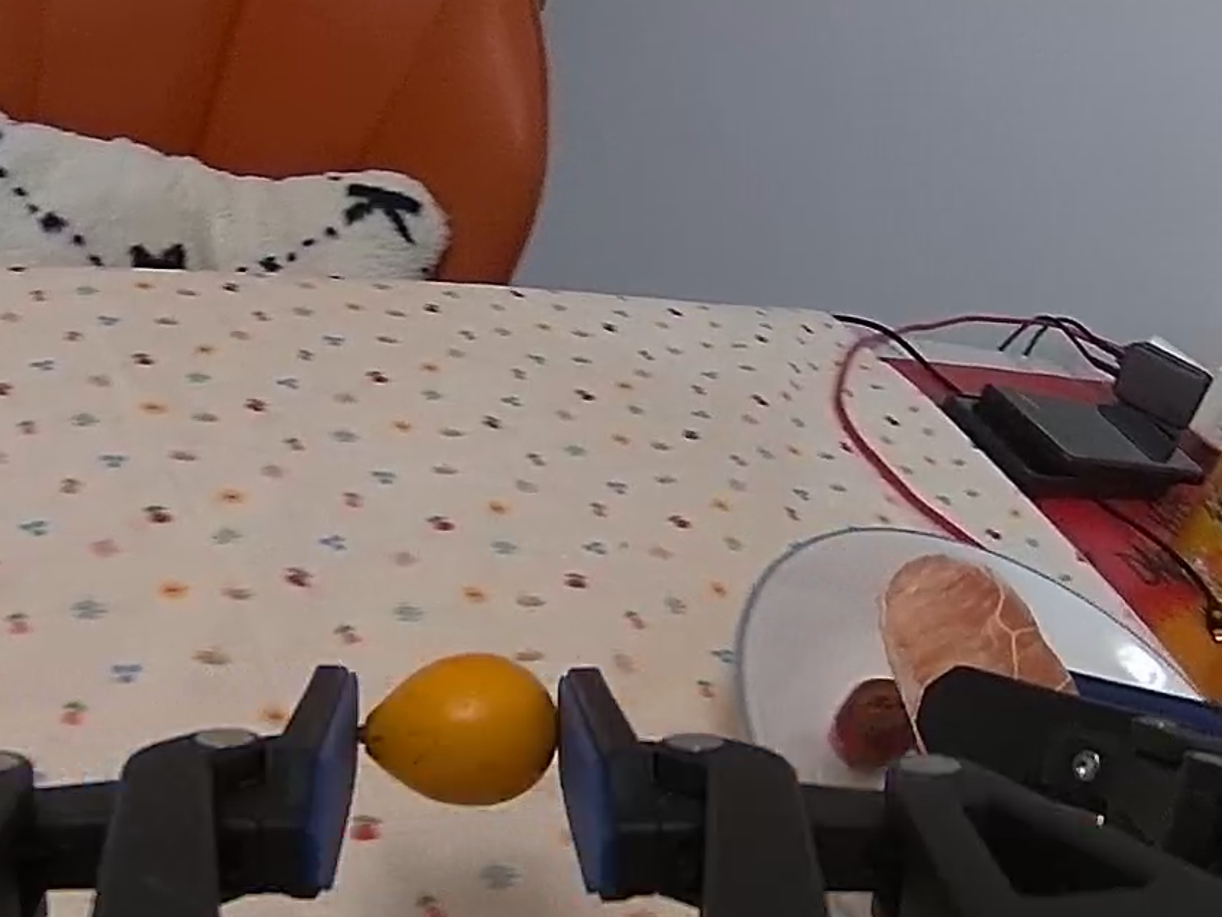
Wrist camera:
**Does the yellow fruit near (464,728) measure wider than 1 cm across? Return JSON.**
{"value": true}

**Estimate how far from the lens the yellow fruit near (464,728) is. (in cm) No need to be exact. Return JSON.**
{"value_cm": 15}

